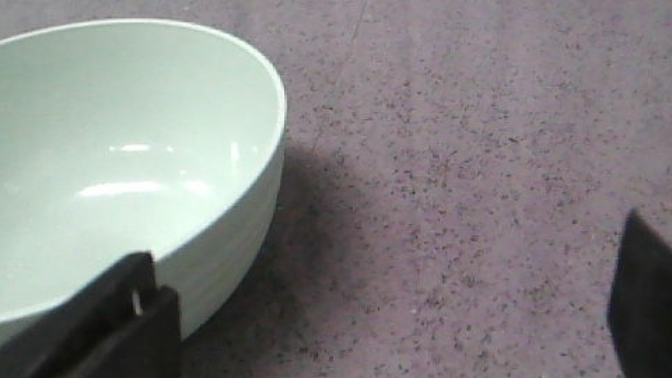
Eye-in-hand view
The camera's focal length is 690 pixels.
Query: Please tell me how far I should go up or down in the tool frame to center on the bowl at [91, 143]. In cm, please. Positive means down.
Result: 8.1
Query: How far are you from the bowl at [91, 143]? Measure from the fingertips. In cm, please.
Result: 30.7
